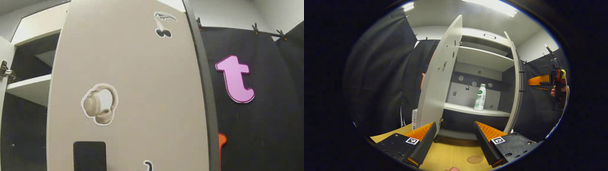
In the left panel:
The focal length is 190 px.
The surface at (23, 70) and the surface at (8, 77) are 75 mm apart.
Measured from the camera, the surface at (23, 70) is 506 mm away.
Of the surface at (178, 89) and the surface at (1, 118), the camera is farther from the surface at (1, 118).
As for the surface at (212, 107) and the surface at (224, 9), the farther away is the surface at (224, 9).
Taking depth into account, the surface at (178, 89) and the surface at (224, 9) are 1890 mm apart.
The camera sees the surface at (268, 116) at a depth of 763 mm.
